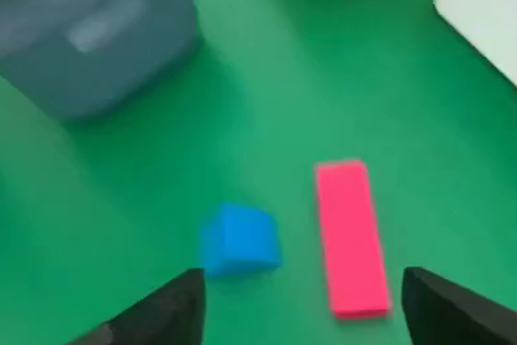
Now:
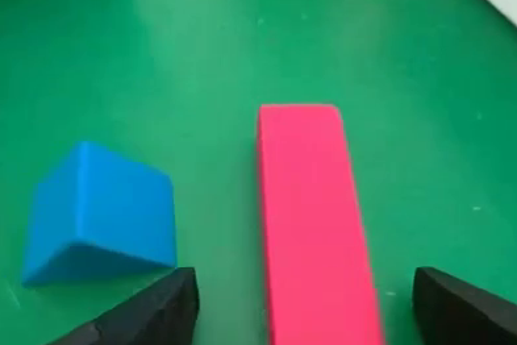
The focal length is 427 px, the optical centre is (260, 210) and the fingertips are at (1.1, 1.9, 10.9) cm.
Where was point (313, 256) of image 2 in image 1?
[351, 254]
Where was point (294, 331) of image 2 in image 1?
[341, 291]
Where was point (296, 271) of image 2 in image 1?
[342, 262]
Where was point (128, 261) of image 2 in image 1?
[255, 264]
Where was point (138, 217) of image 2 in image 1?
[259, 240]
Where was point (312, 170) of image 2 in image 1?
[350, 206]
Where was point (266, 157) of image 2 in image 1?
[321, 198]
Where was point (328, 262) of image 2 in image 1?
[358, 257]
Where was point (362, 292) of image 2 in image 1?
[377, 272]
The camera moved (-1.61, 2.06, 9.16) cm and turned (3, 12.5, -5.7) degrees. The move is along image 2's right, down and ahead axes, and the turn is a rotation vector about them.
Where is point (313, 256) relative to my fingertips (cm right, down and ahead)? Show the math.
Same point in image 1: (351, 254)
Lens distortion: small
Without the rotation = (351, 254) rotated by (-3, -12.5, 5.7) degrees = (251, 280)
Disparity in x = 251 - 313 = -62 px
Pixels from centre = 251 - 260 = -9 px
Depth = (focal length * move right - pixels from centre * move ahead) / disparity = (427 * (-1.61) - (-9) * 9.16) / (-62) = (-687.47 - (-82.44)) / (-62) = -605.03 / (-62) = 9.8 cm
Right of the camera = (x - centre x) * depth / focal length = (313 - 260) * 9.8 / 427 = 1.2 cm
Down from the camera = (y - centre y) * depth / focal length = (256 - 210) * 9.8 / 427 = 1.1 cm
From the fingertips = (right, down, depth) - fingertips = (1.2, 1.1, 9.8) - (1.1, 1.9, 10.9) = (0.1, -0.8, -1.1) cm
Would closing now pinch that exact spot? maybe
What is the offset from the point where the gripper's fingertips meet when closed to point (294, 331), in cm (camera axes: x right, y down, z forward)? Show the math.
Same point in image 1: (341, 291)
Lens distortion: small
Without the rotation = (341, 291) rotated by (-3, -12.5, 5.7) degrees = (238, 316)
Disparity in x = 238 - 294 = -56 px
Pixels from centre = 238 - 260 = -22 px
Depth = (focal length * move right - pixels from centre * move ahead) / disparity = (427 * (-1.61) - (-22) * 9.16) / (-56) = (-687.47 - (-201.52)) / (-56) = -485.95 / (-56) = 8.7 cm
Right of the camera = (x - centre x) * depth / focal length = (294 - 260) * 8.7 / 427 = 0.7 cm
Down from the camera = (y - centre y) * depth / focal length = (331 - 210) * 8.7 / 427 = 2.5 cm
From the fingertips = (right, down, depth) - fingertips = (0.7, 2.5, 8.7) - (1.1, 1.9, 10.9) = (-0.4, 0.6, -2.2) cm
Would closing now pinch that exact spot? yes
